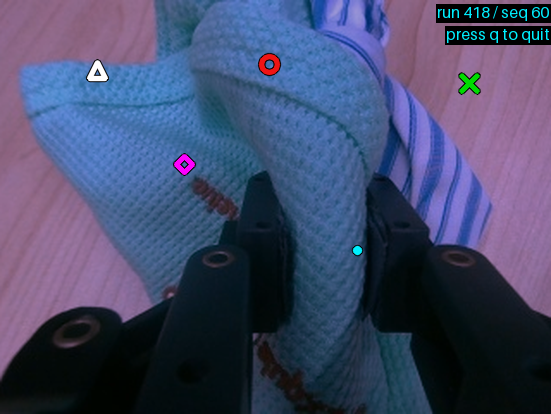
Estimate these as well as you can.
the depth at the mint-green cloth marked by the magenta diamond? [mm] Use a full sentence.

In this image, the depth of the mint-green cloth marked by the magenta diamond is roughly 118 mm.

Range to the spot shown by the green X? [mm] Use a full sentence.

Along the camera's viewing axis, the spot shown by the green X is 140 mm out.

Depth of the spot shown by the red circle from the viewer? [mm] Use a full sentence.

Looking through the camera, the spot shown by the red circle is about 83 mm away.

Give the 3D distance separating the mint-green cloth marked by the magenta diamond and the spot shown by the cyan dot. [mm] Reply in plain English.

Straight-line distance, the mint-green cloth marked by the magenta diamond to the spot shown by the cyan dot: 62 mm.

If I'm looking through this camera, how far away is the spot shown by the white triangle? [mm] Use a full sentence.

In this image, the depth of the spot shown by the white triangle is roughly 131 mm.

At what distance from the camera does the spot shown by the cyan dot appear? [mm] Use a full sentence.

From the lens, the spot shown by the cyan dot is about 83 mm away.

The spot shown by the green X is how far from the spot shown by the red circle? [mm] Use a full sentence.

The estimated distance from the spot shown by the green X to the spot shown by the red circle is 96 mm.

